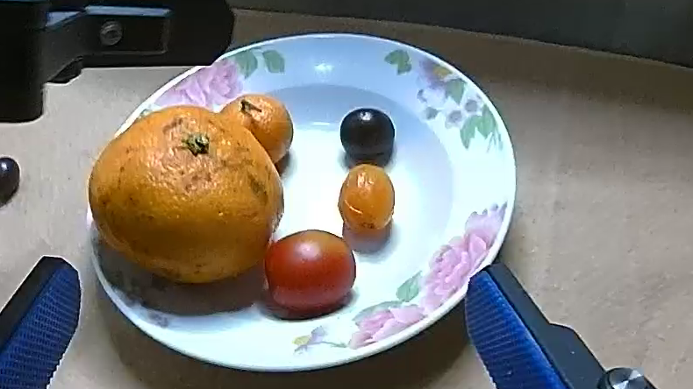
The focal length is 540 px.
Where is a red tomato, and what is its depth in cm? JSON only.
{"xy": [310, 272], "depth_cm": 18.2}
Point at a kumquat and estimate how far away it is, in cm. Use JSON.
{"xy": [367, 197], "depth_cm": 20.9}
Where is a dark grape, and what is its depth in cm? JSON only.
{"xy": [368, 134], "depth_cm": 23.7}
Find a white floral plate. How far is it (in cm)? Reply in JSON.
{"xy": [476, 112], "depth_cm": 22.1}
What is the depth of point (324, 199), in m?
0.234
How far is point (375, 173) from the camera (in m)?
0.215
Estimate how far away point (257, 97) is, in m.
0.249
